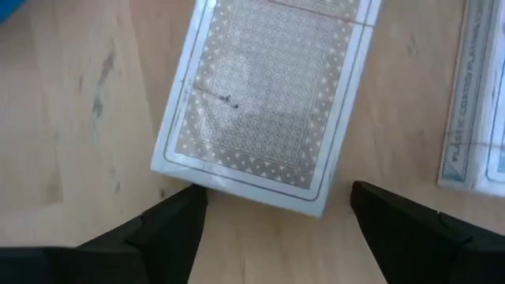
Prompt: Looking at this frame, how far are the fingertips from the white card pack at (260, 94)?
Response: The white card pack at (260, 94) is 4.3 centimeters away.

